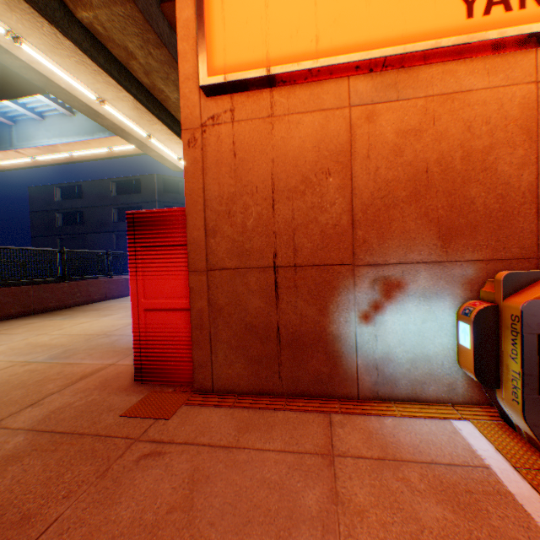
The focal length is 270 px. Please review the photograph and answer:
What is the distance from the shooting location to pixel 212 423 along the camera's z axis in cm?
232

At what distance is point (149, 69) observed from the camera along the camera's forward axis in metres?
7.45

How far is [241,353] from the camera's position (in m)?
2.81

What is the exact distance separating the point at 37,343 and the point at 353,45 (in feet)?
22.1

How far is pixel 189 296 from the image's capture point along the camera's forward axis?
10.1ft

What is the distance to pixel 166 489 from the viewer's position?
166 centimetres

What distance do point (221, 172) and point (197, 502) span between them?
265cm

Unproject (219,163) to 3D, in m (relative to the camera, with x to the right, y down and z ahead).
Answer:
(-0.52, -1.10, 2.78)

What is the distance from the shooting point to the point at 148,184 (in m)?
29.8

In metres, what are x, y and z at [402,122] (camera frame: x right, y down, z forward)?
(1.22, -1.35, 2.47)

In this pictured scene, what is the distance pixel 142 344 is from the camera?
3.19 m

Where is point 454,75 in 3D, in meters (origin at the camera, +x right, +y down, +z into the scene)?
(1.63, -1.72, 2.39)

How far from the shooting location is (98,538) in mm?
1371

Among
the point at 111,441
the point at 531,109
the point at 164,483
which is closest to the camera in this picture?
the point at 164,483

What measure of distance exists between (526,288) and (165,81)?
962 centimetres

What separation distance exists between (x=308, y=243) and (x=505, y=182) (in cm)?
177

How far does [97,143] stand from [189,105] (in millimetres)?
13958

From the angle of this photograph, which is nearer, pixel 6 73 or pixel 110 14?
pixel 110 14

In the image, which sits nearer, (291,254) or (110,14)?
(291,254)

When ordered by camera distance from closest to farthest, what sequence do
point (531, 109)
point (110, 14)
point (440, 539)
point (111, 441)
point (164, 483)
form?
point (440, 539)
point (164, 483)
point (111, 441)
point (531, 109)
point (110, 14)

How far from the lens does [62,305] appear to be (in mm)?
9555

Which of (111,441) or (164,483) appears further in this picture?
(111,441)

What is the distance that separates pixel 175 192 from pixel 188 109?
1227 inches
